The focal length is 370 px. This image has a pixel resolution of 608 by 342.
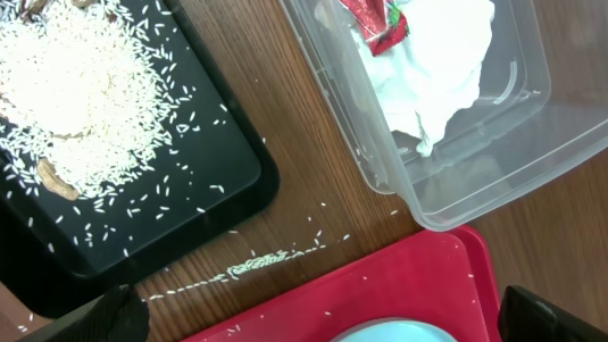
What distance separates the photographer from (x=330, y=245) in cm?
32.3

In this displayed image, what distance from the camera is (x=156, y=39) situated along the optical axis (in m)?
0.26

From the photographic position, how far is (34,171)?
0.877ft

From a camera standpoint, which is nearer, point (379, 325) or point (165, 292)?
point (165, 292)

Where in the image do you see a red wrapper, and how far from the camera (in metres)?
(371,5), 0.243 metres

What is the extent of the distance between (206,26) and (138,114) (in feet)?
0.26

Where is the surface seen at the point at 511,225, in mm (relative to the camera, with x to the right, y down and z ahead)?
(207, 54, 354)

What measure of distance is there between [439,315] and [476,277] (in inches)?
2.07

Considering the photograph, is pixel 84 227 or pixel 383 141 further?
pixel 84 227

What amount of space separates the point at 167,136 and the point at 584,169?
1.292 feet

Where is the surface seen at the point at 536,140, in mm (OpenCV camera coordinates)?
(175, -23, 266)

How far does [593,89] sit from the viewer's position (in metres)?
0.26

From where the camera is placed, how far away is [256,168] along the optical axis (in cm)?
29.4

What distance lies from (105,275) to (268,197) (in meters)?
0.14

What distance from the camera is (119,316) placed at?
0.09m

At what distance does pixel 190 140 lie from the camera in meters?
0.28

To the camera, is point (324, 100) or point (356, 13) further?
point (324, 100)

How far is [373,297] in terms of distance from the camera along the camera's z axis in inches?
13.35
